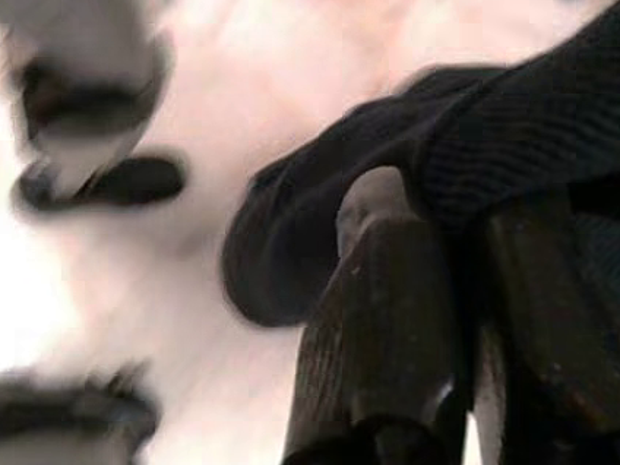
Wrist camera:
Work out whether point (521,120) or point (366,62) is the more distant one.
Point (366,62).

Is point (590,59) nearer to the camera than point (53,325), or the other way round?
Point (590,59).

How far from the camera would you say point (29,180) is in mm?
Roughly 652 millimetres.

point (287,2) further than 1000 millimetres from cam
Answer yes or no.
No.

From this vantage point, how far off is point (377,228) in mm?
Roughly 69 millimetres.

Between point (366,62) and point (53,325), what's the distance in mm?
Roughly 518 millimetres.

